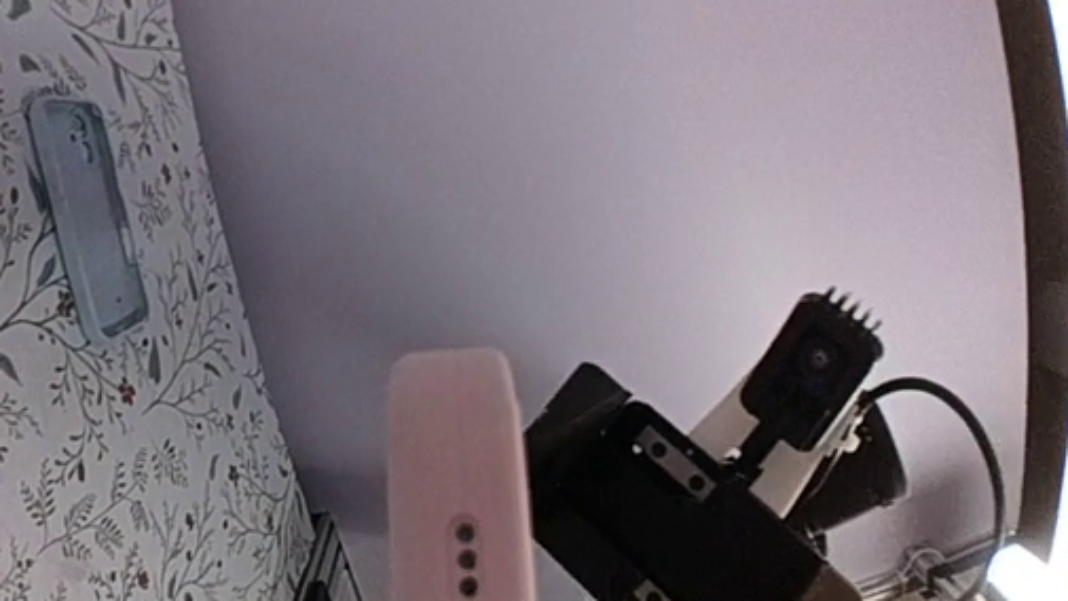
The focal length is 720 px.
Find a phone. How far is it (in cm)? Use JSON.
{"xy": [464, 587], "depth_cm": 6.6}
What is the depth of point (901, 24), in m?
0.66
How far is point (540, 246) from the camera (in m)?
0.71
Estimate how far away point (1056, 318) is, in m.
2.00
